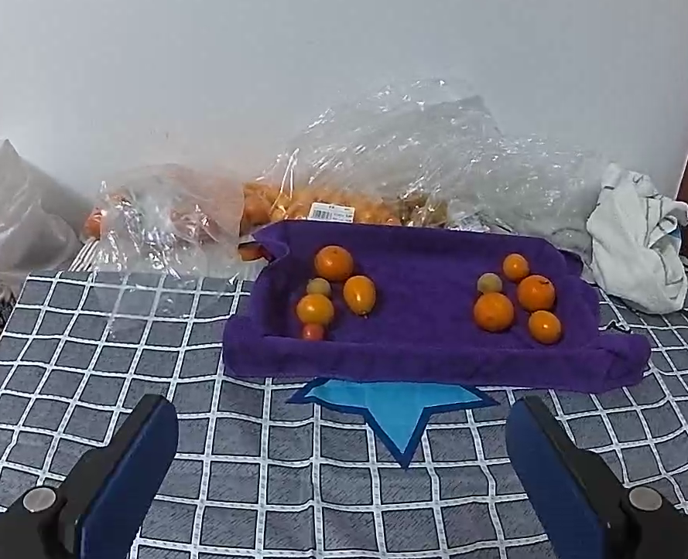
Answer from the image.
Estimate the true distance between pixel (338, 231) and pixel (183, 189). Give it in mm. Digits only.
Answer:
191
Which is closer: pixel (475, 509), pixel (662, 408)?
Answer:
pixel (475, 509)
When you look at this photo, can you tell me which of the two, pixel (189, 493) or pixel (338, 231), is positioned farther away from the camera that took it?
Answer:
pixel (338, 231)
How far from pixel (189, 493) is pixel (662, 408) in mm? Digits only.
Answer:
422
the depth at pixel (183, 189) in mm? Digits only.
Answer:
536
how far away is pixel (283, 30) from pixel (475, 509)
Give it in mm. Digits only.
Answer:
578
